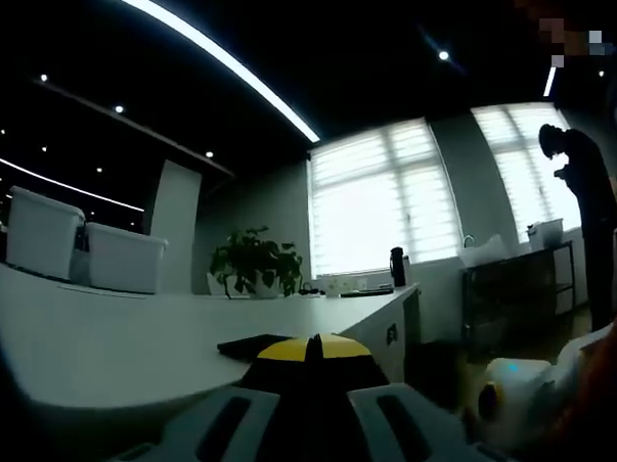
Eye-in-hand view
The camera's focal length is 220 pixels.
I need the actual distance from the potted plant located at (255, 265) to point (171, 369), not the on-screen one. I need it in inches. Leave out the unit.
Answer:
32.8
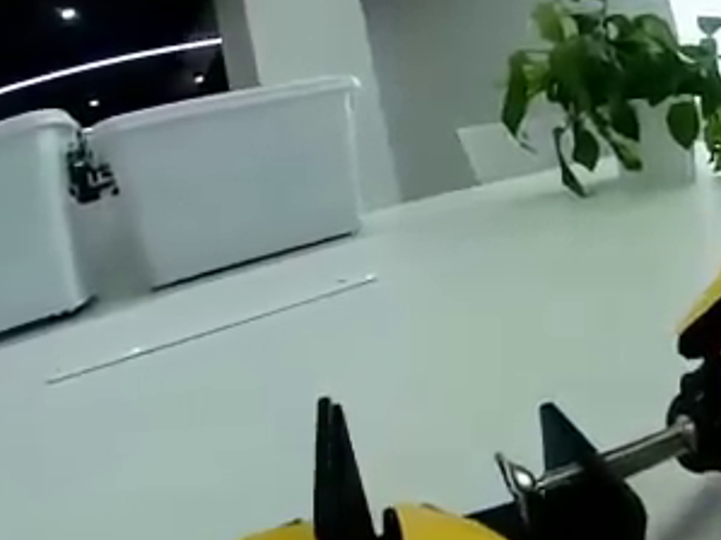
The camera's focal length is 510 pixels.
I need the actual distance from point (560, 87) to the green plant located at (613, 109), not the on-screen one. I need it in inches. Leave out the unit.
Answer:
3.7
